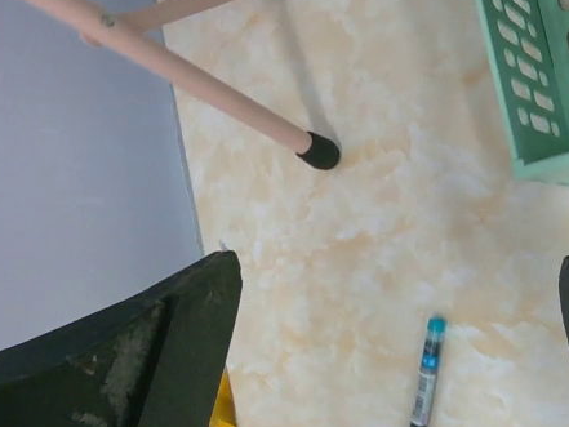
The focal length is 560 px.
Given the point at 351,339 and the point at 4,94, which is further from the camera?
the point at 4,94

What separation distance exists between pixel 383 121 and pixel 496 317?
131 millimetres

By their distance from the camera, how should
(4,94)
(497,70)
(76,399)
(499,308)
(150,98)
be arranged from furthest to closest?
(150,98)
(4,94)
(499,308)
(497,70)
(76,399)

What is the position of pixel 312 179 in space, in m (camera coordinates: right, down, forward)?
(0.020, -0.022, 0.368)

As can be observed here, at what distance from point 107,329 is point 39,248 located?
0.355 meters

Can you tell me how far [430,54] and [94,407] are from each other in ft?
0.893

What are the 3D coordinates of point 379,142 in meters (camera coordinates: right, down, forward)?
(0.058, -0.043, 0.331)

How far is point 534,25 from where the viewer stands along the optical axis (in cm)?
24.2

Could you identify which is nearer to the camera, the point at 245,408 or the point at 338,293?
the point at 338,293

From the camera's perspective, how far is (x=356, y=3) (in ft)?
1.125

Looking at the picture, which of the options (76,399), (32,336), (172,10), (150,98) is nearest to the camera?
(76,399)

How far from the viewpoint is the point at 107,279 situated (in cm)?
45.4

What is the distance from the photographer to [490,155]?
0.282m

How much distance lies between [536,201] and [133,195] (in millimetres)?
336

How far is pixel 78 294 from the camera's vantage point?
434mm

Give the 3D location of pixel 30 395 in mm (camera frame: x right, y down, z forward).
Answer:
(-29, 22, 74)

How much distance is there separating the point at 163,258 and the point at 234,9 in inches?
8.27

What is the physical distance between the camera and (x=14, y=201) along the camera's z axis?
0.424m

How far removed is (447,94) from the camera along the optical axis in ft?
0.984

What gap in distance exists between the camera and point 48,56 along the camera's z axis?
0.474m

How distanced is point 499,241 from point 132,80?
0.370m

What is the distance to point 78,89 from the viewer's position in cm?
48.4

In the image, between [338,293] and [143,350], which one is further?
[338,293]
